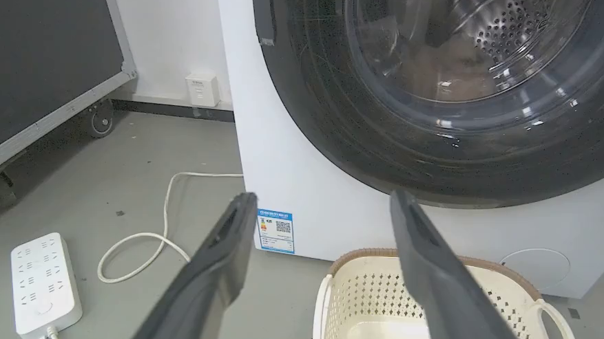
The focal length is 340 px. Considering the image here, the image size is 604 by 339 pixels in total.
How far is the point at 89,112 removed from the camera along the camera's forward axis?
1.111 m

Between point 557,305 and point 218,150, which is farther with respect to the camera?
point 218,150

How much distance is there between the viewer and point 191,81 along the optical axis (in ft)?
3.765

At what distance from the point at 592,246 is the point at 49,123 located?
1.219 metres

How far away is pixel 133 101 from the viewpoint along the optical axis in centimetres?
130.1

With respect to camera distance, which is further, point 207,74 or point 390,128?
point 207,74

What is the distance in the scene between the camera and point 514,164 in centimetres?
40.2

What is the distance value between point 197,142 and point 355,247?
2.321 ft

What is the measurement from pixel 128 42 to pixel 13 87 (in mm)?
431

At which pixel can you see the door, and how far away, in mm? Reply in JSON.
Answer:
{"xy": [317, 113], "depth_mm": 440}

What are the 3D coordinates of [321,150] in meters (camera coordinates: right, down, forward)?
(0.029, -0.026, 0.471)

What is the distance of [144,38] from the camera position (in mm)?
1139

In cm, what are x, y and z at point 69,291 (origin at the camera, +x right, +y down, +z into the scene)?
(-43.0, 22.8, 63.7)

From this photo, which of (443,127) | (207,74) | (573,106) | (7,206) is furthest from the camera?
(207,74)

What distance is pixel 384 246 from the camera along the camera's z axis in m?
0.590

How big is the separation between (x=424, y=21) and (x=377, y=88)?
0.099 metres

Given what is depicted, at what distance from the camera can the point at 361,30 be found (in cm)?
42.2

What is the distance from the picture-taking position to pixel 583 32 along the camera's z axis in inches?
14.27
